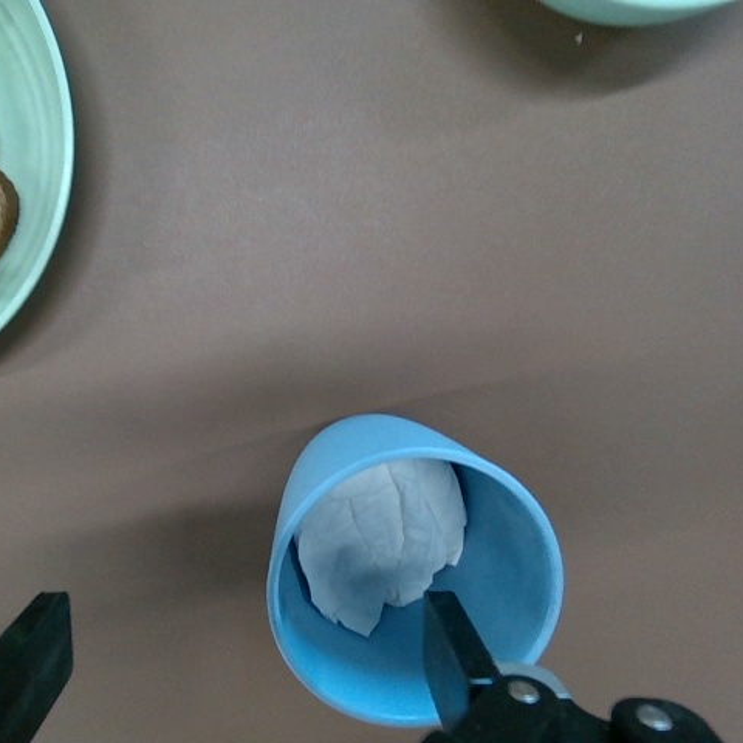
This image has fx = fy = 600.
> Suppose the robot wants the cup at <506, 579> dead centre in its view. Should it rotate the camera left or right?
right
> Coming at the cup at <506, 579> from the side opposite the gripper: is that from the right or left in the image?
right
